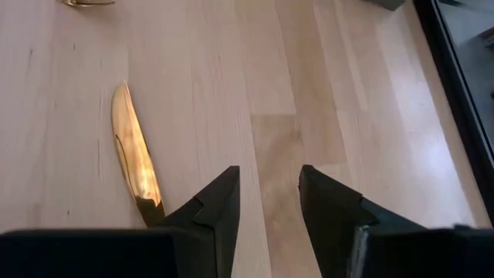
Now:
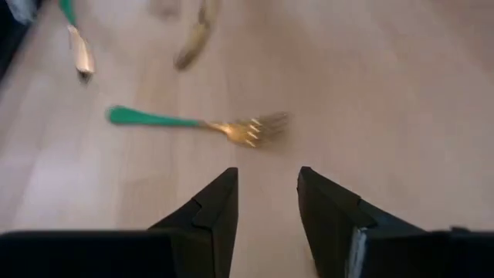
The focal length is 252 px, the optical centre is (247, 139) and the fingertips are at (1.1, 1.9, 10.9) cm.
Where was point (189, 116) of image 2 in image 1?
out of view
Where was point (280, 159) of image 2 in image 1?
[104, 29]
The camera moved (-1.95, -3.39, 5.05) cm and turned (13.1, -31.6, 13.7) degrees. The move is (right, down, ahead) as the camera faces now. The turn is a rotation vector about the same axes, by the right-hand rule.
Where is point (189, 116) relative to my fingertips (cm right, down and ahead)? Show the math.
Match in image 1: out of view, so can't triangulate
Depth by eye: about 21.7 cm
Right of the camera = (x - centre x) * depth / focal length = (189 - 247) * 21.7 / 252 = -5.0 cm
Down from the camera = (y - centre y) * depth / focal length = (116 - 139) * 21.7 / 252 = -2.0 cm
Offset = (right, down, depth) - fingertips = (-5.0, -2.0, 21.7) - (1.1, 1.9, 10.9) = (-6.1, -3.9, 10.8) cm
Between the fingers? no
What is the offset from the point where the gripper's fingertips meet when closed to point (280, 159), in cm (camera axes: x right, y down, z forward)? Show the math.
Match in image 1: (104, 29)
Lens distortion: small
With the camera's turn undone = (104, 29) rotated by (-13.1, 31.6, -13.7) degrees = (247, 118)
Parallax in y = 118 - 159 = -41 px
Pixels from centre = 118 - 139 = -21 px
Depth = (focal length * move down - pixels from centre * move ahead) / parallax = (252 * (-3.39) - (-21) * 5.05) / (-41) = (-854.28 - (-106.05)) / (-41) = -748.23 / (-41) = 18.2 cm
Right of the camera = (x - centre x) * depth / focal length = (280 - 247) * 18.2 / 252 = 2.4 cm
Down from the camera = (y - centre y) * depth / focal length = (159 - 139) * 18.2 / 252 = 1.4 cm
Offset = (right, down, depth) - fingertips = (2.4, 1.4, 18.2) - (1.1, 1.9, 10.9) = (1.3, -0.5, 7.3) cm
Between the fingers? no
